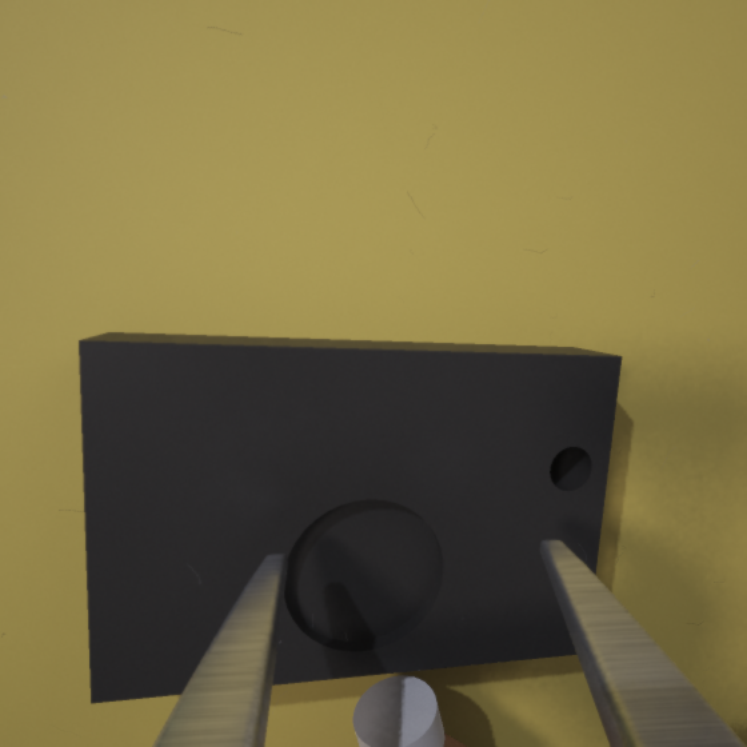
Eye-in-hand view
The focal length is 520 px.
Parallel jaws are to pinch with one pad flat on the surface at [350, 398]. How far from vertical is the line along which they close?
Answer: ~0 degrees
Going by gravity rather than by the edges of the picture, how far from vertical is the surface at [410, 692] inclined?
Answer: ~0 degrees
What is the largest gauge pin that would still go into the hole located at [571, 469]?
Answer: ~0.6 in
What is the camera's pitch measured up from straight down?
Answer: ~15 degrees
